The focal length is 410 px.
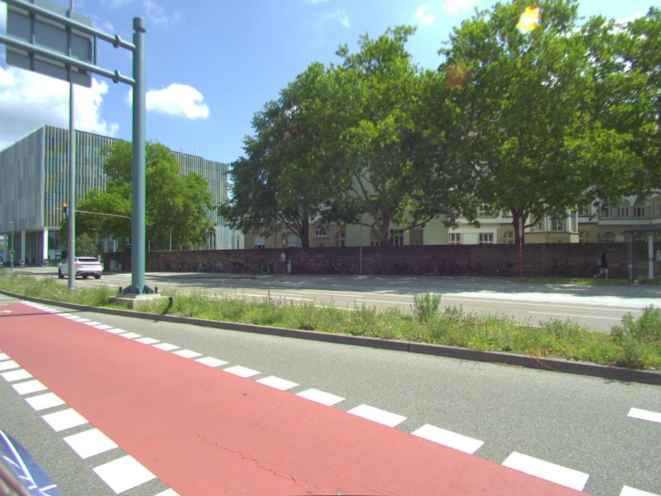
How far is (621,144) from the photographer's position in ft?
63.1

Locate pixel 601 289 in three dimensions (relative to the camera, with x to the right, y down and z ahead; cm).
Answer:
(1144, 168, 1710)

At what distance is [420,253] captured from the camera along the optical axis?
1206 inches

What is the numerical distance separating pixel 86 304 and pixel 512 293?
1625 centimetres

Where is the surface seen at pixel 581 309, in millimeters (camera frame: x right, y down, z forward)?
(7490, 1776, 12133)

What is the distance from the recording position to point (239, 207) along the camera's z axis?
120ft

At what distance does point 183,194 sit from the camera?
165 ft

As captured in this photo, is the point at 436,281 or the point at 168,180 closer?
the point at 436,281

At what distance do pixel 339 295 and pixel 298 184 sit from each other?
12997 millimetres

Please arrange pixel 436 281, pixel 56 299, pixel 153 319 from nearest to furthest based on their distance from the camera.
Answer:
pixel 153 319
pixel 56 299
pixel 436 281

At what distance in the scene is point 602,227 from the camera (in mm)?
57906

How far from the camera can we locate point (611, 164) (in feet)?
64.8

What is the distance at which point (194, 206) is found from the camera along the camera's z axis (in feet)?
165

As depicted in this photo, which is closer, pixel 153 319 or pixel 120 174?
pixel 153 319

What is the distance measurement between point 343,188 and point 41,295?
64.6ft

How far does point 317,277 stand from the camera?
32.4 metres

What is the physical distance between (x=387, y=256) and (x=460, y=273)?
5.73m

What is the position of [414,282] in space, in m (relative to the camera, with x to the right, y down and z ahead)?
(5.00, 1.98, 24.18)

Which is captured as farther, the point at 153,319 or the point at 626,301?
the point at 626,301

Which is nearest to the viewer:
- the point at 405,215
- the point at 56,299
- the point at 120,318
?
the point at 120,318

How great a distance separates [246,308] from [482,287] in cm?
1369

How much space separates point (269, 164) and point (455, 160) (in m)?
16.2

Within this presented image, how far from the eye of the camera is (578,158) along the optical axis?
1984cm
